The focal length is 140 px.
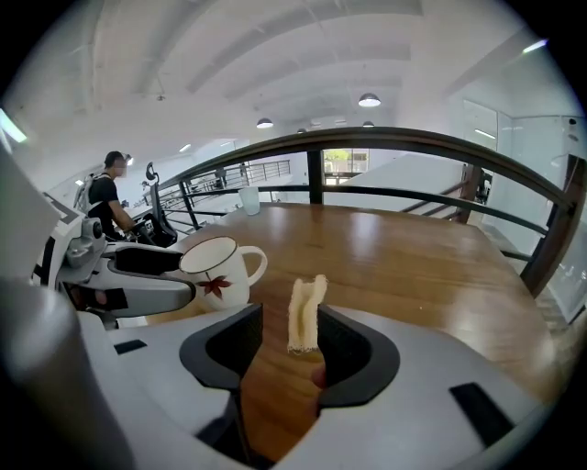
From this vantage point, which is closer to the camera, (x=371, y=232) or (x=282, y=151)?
(x=371, y=232)

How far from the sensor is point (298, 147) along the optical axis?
0.518 meters

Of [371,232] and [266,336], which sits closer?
[266,336]

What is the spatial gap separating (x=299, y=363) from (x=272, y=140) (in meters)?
0.719

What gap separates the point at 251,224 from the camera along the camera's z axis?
452 mm

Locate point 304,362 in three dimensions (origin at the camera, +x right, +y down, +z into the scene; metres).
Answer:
(0.015, 0.136, 0.119)

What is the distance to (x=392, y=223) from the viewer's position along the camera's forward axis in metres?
0.344

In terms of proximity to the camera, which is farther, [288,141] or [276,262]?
[288,141]

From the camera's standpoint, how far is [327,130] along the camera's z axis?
0.440 m

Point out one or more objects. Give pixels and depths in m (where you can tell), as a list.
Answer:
- ribbed sponge strip [307,315]
- cup [217,269]: 0.146 m
- person [105,197]

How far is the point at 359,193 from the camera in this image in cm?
51.2

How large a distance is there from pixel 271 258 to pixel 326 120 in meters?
5.840

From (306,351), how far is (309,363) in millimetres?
14

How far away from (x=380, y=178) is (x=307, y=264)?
5.927 feet

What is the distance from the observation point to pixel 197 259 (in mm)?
162

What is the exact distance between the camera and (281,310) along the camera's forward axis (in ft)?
0.588

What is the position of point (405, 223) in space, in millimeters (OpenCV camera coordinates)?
(334, -37, 336)

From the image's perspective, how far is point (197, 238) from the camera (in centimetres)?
42.8
